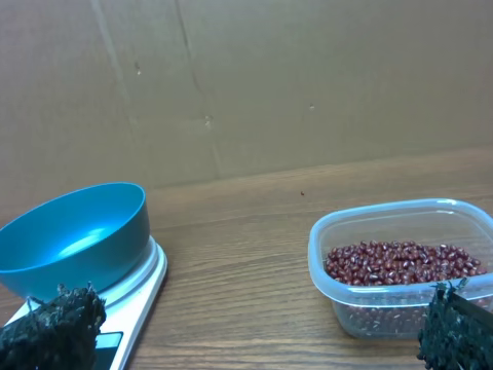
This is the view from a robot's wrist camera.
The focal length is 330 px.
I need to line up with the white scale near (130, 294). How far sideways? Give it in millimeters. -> Left: 147 mm.
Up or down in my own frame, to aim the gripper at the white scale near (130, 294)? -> Down.
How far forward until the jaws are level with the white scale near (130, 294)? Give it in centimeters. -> Around 19.9 cm.
